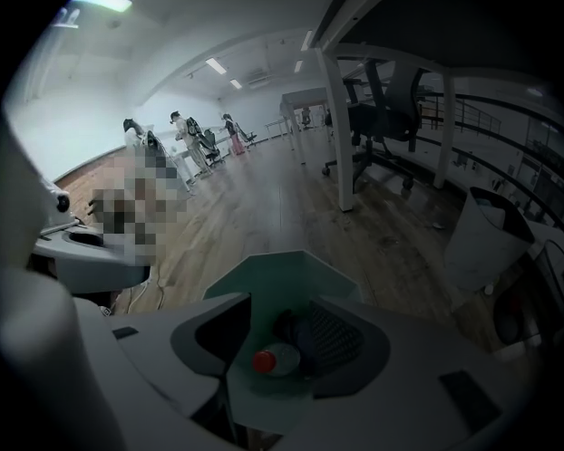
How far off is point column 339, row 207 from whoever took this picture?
68 cm
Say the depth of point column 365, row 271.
40 cm
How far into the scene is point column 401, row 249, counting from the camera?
41 cm
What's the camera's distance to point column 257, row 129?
449 cm
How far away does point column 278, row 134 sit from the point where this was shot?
468 cm
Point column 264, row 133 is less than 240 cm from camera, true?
No
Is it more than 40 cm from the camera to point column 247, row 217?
Yes
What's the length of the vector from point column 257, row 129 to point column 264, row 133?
32 cm
